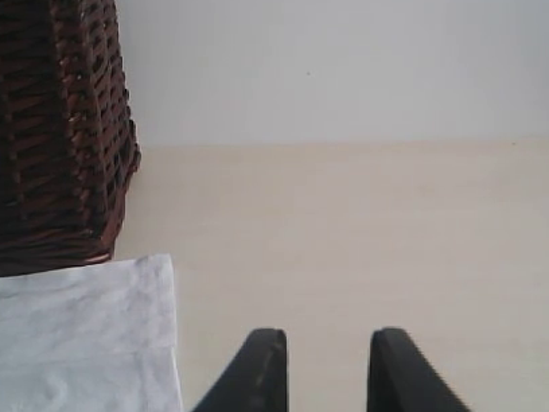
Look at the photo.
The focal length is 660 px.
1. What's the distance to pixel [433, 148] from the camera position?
roughly 0.700 m
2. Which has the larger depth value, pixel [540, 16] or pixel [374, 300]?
pixel [540, 16]
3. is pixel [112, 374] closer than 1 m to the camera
yes
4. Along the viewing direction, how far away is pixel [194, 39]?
roughly 0.640 m
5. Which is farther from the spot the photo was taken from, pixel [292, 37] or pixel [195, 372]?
pixel [292, 37]
